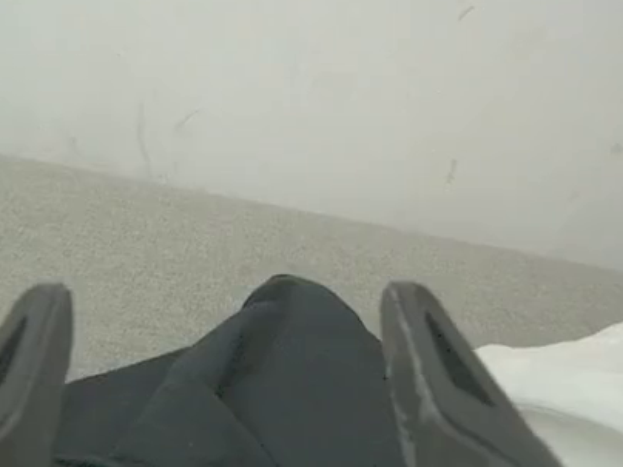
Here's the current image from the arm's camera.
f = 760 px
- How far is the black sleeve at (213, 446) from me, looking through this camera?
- roughly 9.3 inches
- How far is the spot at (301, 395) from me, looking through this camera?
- roughly 10.3 inches
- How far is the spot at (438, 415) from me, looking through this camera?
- roughly 3.3 inches
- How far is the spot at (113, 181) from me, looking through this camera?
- roughly 18.4 inches
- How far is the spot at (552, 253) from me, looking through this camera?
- roughly 27.1 inches
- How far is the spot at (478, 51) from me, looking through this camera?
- roughly 23.5 inches
